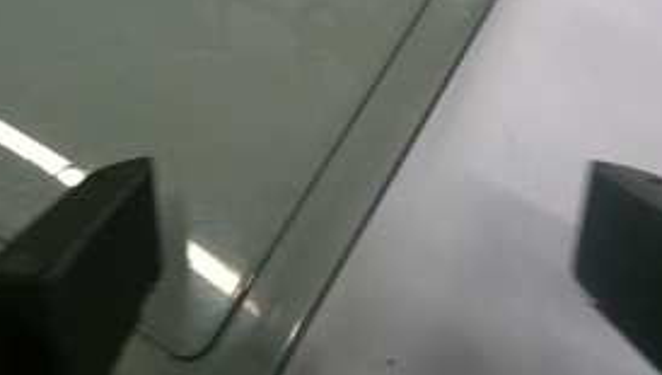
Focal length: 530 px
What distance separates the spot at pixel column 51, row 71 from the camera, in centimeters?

13.0 cm

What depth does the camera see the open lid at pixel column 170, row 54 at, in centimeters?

13.0 cm

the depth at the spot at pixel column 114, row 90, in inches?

5.1 in

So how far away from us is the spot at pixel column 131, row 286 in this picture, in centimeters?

8.0 cm

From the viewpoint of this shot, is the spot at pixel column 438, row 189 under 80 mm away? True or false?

false

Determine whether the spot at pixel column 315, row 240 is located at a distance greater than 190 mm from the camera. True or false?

false

